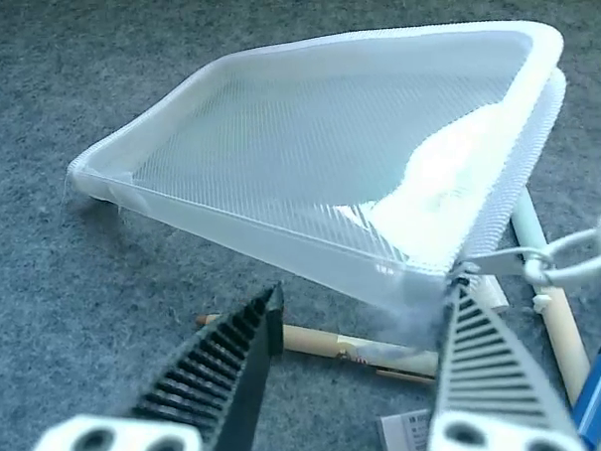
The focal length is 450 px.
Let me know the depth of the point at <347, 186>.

177 millimeters

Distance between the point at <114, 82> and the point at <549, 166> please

278 millimeters

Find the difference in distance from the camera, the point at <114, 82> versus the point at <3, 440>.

106 millimeters

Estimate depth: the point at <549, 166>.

260 millimeters

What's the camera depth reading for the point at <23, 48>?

324 millimeters

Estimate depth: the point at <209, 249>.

241 millimeters

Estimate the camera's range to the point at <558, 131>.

272 millimeters

